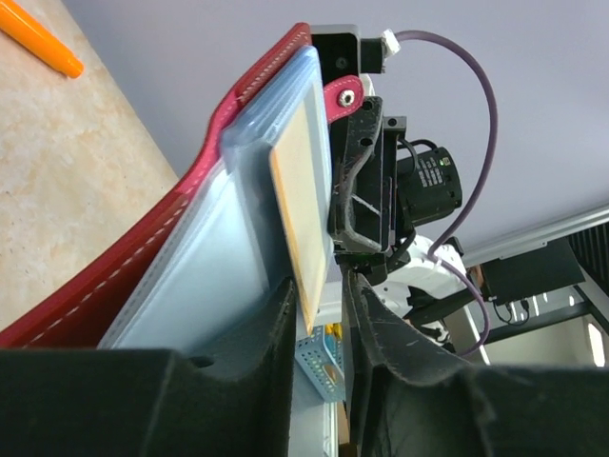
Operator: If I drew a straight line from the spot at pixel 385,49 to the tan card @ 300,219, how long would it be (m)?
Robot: They're about 0.193 m apart.
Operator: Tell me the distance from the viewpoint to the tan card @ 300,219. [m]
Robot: Somewhere near 0.144 m.
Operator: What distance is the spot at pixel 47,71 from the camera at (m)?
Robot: Somewhere near 0.532 m.
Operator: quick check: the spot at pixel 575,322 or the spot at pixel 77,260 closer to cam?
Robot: The spot at pixel 77,260, it seems.
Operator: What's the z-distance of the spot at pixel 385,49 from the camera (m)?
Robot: I'd say 0.283 m.
